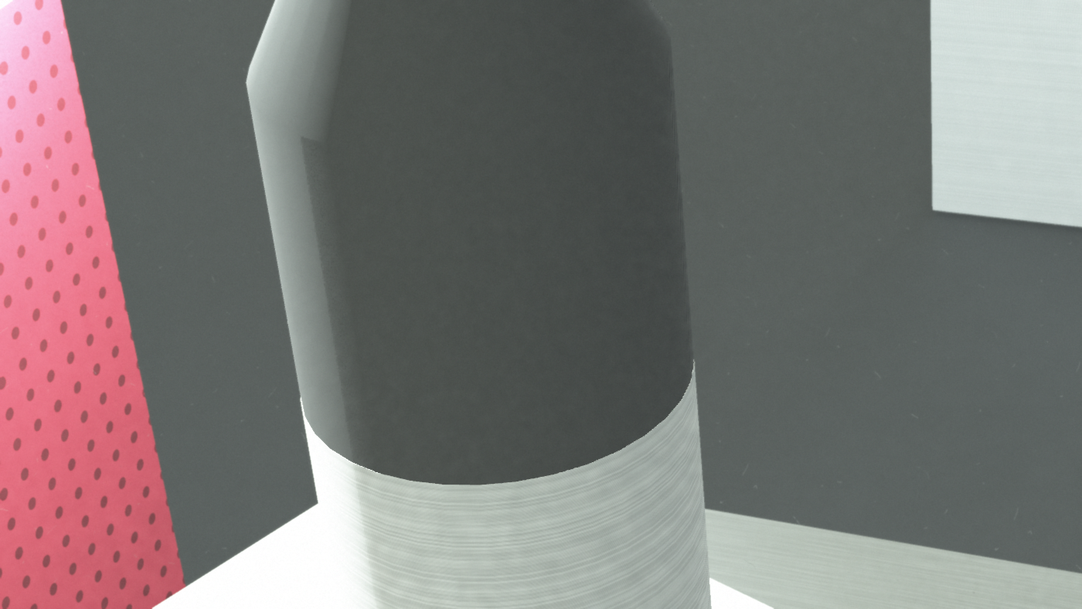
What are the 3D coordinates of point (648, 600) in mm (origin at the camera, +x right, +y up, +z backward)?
(24, -65, -507)

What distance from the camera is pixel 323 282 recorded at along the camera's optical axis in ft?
1.530

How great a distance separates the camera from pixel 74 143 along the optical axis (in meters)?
1.498

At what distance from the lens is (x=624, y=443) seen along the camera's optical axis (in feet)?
1.586

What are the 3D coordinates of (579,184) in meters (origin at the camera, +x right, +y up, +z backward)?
(0.007, 0.023, -0.449)

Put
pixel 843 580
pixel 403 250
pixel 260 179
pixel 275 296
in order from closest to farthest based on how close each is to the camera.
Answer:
pixel 403 250, pixel 843 580, pixel 275 296, pixel 260 179

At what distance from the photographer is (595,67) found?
0.447 meters

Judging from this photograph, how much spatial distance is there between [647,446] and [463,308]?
5.8cm

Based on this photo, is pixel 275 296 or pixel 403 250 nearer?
pixel 403 250

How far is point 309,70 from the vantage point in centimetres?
44.9

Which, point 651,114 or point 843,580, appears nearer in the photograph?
point 651,114

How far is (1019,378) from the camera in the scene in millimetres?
3012

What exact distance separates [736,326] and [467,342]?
108.13 inches

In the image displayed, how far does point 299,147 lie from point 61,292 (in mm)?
1087

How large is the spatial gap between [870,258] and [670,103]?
9.463 feet

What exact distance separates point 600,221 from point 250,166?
3356 millimetres

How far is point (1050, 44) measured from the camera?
321.1cm

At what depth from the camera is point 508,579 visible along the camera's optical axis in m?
0.489

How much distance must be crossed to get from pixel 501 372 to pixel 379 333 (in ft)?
0.085

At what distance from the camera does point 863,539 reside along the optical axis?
4.596ft

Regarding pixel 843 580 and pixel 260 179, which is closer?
pixel 843 580

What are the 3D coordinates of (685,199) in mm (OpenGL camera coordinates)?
(221, 162, -3530)

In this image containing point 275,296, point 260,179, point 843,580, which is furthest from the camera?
point 260,179
